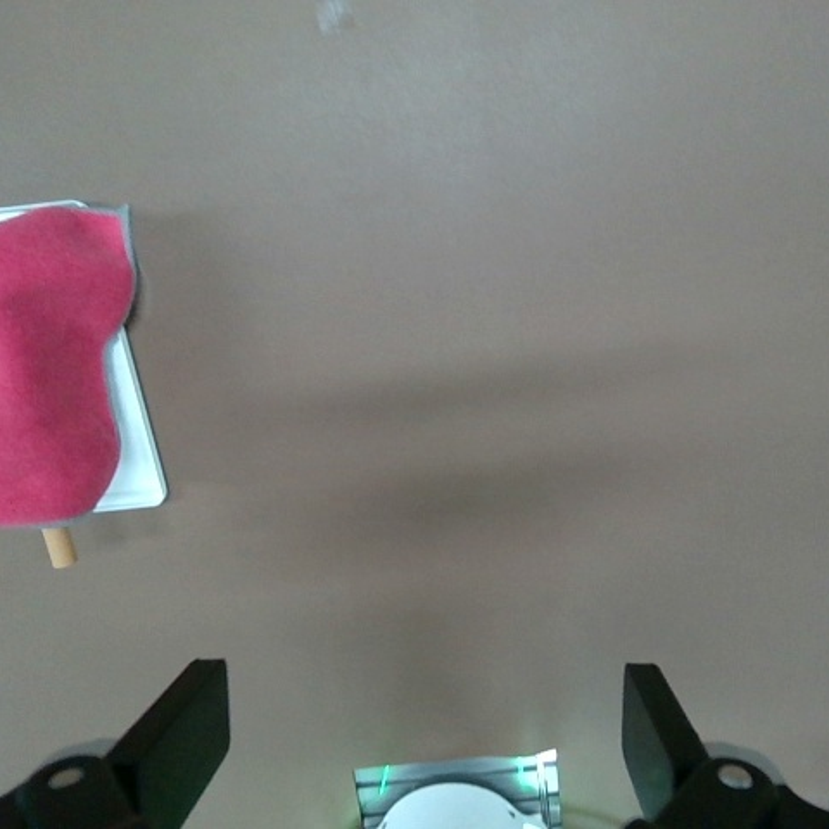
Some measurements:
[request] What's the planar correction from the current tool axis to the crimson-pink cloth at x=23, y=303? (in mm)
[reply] left by 267 millimetres and up by 114 millimetres
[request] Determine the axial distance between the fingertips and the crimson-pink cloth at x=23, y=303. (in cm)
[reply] 25.6 centimetres
